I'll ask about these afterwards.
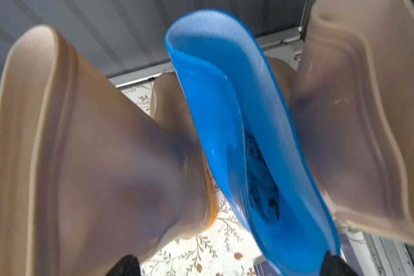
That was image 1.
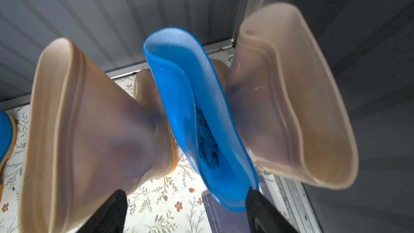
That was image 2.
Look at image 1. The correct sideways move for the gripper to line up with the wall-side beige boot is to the right.
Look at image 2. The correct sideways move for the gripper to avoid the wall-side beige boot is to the left.
